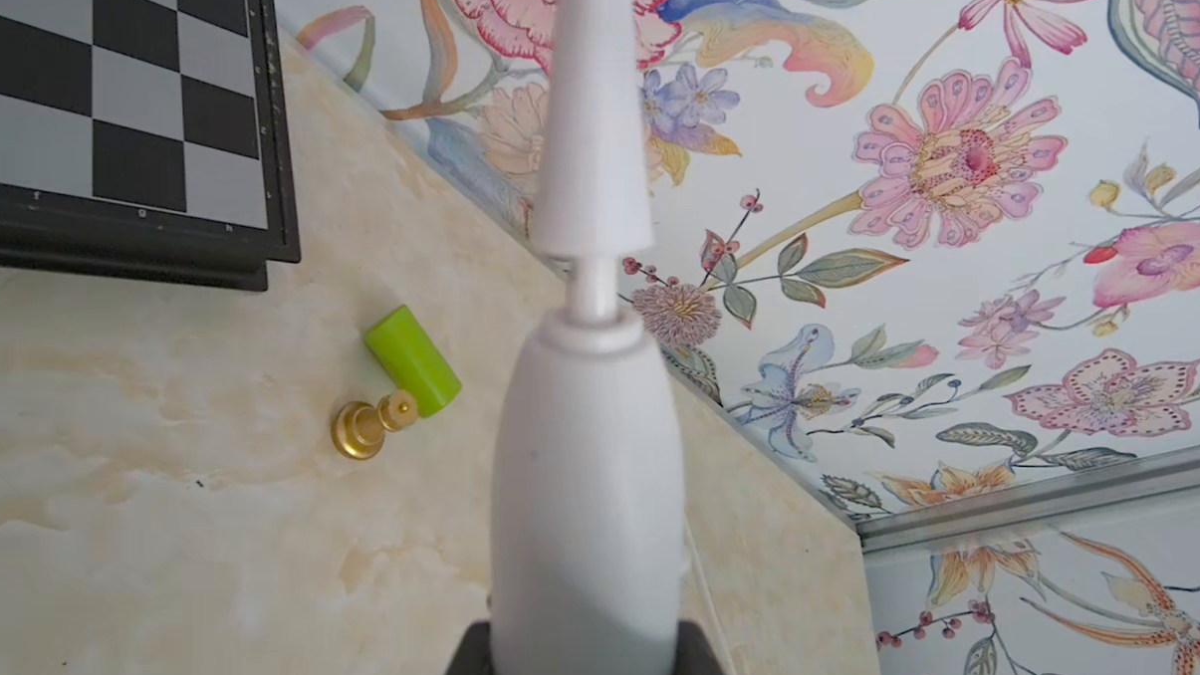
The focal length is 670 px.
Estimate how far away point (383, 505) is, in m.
0.361
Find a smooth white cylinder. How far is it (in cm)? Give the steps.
Location: (587, 491)
Edges: (492, 602), (679, 602)
Apparent size = 679 - 492 = 187 px
Real size ≈ 2.1 cm
Distance = focal length · real size / apparent size = 670 · 2.1 / 187 = 7.5 cm
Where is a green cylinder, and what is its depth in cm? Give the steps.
Location: (407, 354)
Edges: (382, 320), (445, 404)
Apparent size = √((445 - 382)² + (404 - 320)²) = 105 px
Real size ≈ 5.7 cm
Distance = focal length · real size / apparent size = 670 · 5.7 / 105 = 36.4 cm
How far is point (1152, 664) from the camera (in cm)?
64.9
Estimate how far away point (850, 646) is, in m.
0.703
